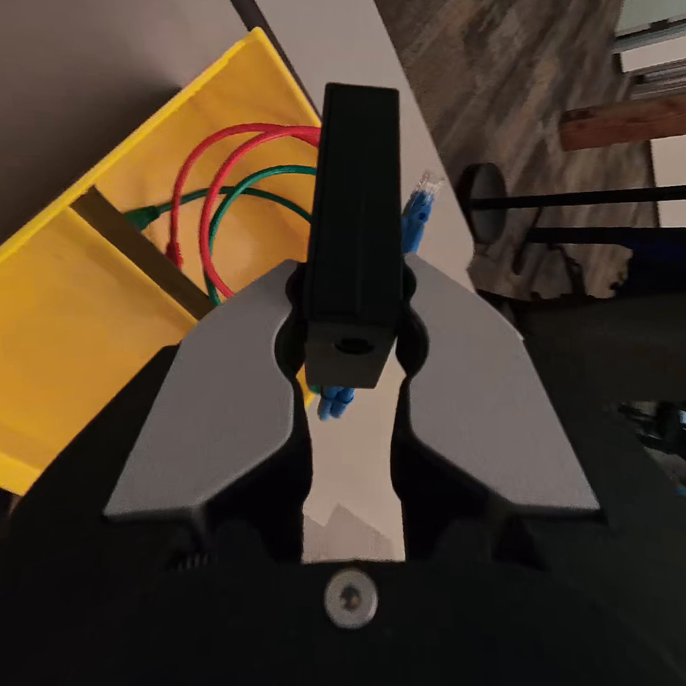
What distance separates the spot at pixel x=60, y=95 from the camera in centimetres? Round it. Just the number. 28
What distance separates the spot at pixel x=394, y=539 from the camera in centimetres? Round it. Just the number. 71
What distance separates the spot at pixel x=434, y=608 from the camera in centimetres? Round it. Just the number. 5
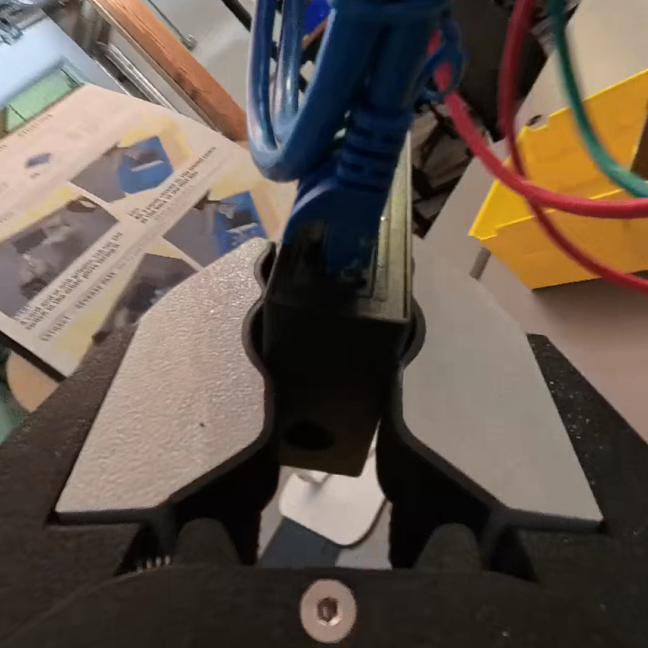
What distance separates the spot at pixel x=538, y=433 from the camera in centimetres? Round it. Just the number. 7
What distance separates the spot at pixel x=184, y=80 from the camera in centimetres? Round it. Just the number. 285
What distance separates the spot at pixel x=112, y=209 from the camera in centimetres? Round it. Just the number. 46
